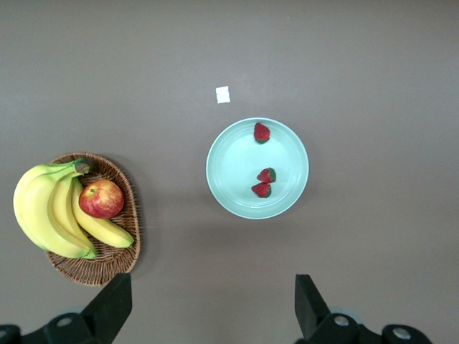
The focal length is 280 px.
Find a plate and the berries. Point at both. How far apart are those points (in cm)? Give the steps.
Plate: pixel (237, 165), depth ~ 55.5 cm
Berries: pixel (261, 131), depth ~ 53.1 cm
Gap in the image plane ~ 8.0 cm
Depth gap = 55.5 - 53.1 = 2.4 cm
Straight-line distance = sqrt(gap in the image plane**2 + depth gap**2) = sqrt(8.0**2 + 2.4**2) = 8.4 cm
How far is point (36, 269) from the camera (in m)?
0.60
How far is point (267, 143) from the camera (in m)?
0.55
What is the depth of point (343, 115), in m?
0.54
